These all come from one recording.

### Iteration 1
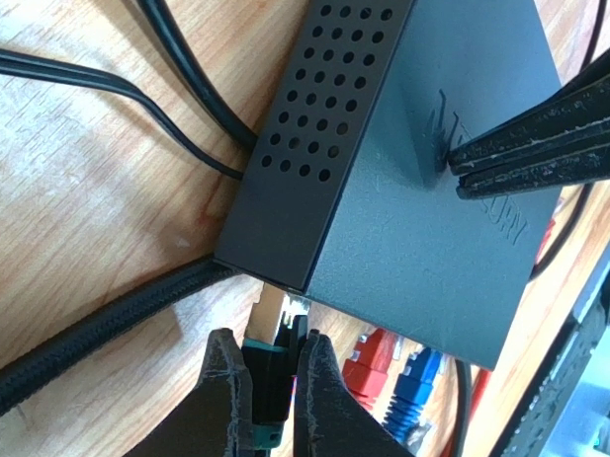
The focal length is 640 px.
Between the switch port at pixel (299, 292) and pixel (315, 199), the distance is 2 centimetres.
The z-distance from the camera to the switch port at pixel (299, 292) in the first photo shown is 13 centimetres.

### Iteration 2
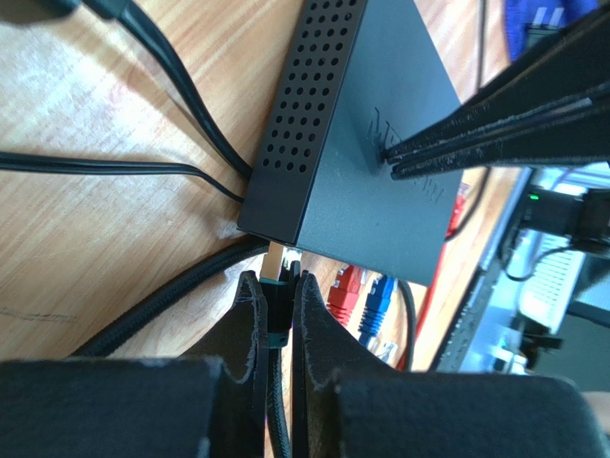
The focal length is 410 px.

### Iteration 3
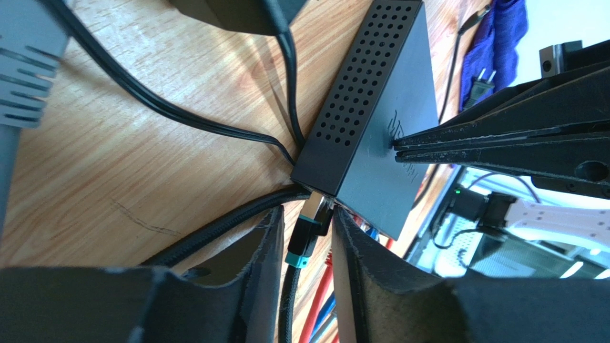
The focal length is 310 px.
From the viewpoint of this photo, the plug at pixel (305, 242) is 14 centimetres away.

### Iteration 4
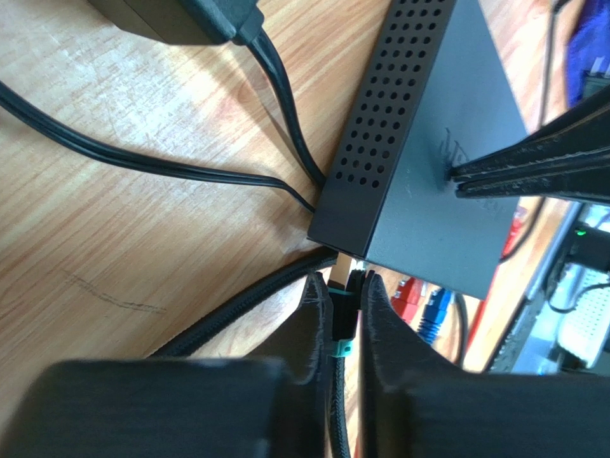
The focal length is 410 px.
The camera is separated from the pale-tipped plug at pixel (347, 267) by 14 centimetres.

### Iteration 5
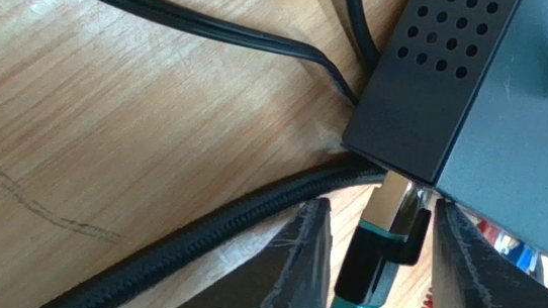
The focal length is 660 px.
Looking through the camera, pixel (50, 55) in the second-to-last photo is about 8 centimetres away.
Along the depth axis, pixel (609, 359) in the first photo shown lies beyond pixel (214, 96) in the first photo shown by 63 centimetres.
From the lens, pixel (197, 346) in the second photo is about 8 centimetres away.
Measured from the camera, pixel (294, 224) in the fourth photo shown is 15 centimetres away.
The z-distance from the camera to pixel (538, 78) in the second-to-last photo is 28 centimetres.
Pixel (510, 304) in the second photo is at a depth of 89 centimetres.
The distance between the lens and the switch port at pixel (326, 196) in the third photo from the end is 13 centimetres.
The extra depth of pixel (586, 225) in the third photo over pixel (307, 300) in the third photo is 19 centimetres.
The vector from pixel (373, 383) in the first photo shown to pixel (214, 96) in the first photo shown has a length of 10 centimetres.
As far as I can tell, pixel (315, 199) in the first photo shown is 13 centimetres from the camera.
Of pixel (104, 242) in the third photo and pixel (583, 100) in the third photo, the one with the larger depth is pixel (583, 100) in the third photo.
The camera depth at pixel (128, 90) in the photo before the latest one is 9 centimetres.
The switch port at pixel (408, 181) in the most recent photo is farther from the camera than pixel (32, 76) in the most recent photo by 4 centimetres.
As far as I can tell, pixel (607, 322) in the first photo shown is 61 centimetres from the camera.
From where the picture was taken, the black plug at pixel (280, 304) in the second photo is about 11 centimetres away.
